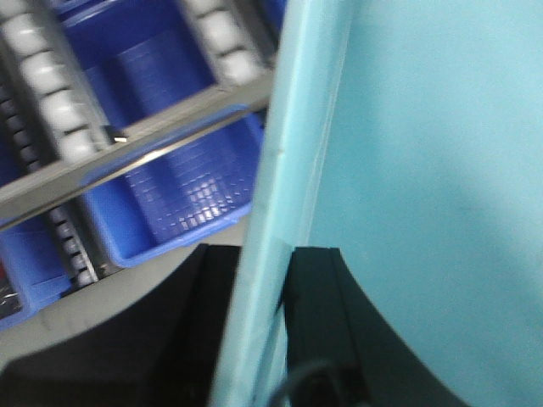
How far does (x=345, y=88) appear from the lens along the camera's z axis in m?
0.195

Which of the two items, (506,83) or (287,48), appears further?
(506,83)

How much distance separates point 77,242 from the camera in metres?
0.873

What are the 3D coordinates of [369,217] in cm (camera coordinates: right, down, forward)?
(5.0, 1.5, 19.2)

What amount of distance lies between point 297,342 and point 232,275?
0.029 metres

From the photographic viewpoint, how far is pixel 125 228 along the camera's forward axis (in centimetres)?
81.6

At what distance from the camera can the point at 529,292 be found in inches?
7.49

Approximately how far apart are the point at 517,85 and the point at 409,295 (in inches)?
4.27

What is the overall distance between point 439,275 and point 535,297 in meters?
0.044

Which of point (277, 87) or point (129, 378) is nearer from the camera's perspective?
point (129, 378)

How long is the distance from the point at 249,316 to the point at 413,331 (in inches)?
5.22

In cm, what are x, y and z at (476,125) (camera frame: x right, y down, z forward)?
(9.5, -2.6, 18.8)

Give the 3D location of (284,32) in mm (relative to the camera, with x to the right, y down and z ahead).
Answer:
(6, -43, 118)

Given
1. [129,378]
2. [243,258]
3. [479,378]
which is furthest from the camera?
[479,378]

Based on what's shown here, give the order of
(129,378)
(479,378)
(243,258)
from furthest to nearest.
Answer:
(479,378)
(243,258)
(129,378)

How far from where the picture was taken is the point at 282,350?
0.133 metres

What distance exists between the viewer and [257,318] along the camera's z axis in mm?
90

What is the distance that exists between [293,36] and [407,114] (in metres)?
0.095

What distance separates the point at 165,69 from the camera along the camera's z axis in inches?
36.49

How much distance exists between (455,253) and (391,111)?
7.0 cm

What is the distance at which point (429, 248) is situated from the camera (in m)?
0.191

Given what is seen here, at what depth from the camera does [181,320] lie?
8.4cm

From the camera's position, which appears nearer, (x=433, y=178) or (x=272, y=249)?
(x=272, y=249)
